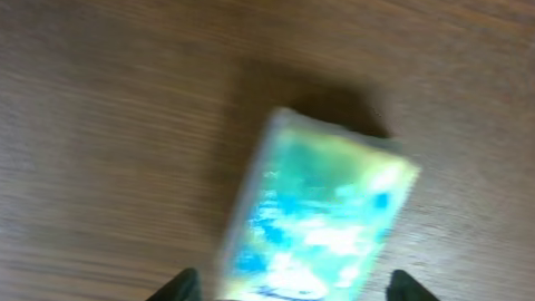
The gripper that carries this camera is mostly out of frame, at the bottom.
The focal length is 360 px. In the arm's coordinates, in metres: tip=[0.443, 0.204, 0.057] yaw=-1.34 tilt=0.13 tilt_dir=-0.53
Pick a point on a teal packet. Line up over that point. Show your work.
Teal packet: pixel (331, 178)
Spot straight below the gripper: (285, 235)
Error right in the picture ≈ 0.015 m
Error up in the picture ≈ 0.020 m
Picture right, in the arm's axes = (cos(yaw), sin(yaw)) = (cos(-1.34), sin(-1.34)) = (0.229, -0.973)
Picture up, in the arm's axes = (-sin(yaw), cos(yaw)) = (0.973, 0.229)
Move = error right · picture right + error up · picture up = 0.015 · (0.229, -0.973) + 0.020 · (0.973, 0.229) = (0.023, -0.010) m
New position = tip + move = (0.443, 0.204) + (0.023, -0.010) = (0.466, 0.194) m
Length of the move = √(0.023² + (-0.010)²) = 0.025 m
Lined up before the move (within 0.02 m)? 0.025 ≥ 0.02, so no
